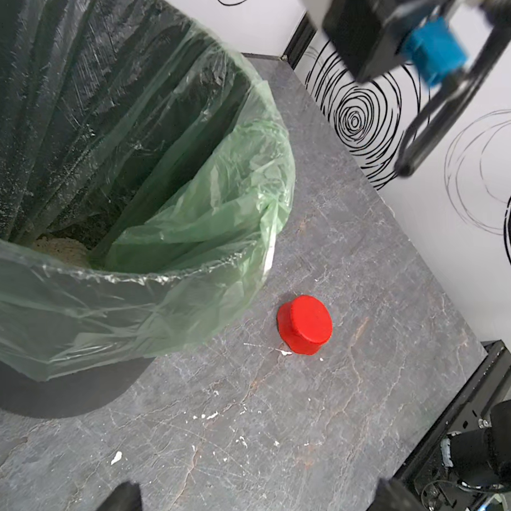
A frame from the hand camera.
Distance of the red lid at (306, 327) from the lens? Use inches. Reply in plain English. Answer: The red lid at (306, 327) is at a depth of 18.4 in.
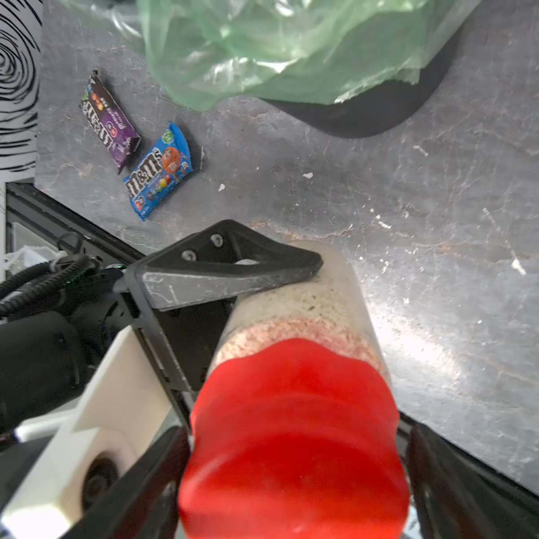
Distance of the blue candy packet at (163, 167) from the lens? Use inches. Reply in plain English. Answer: The blue candy packet at (163, 167) is at a depth of 15.3 in.
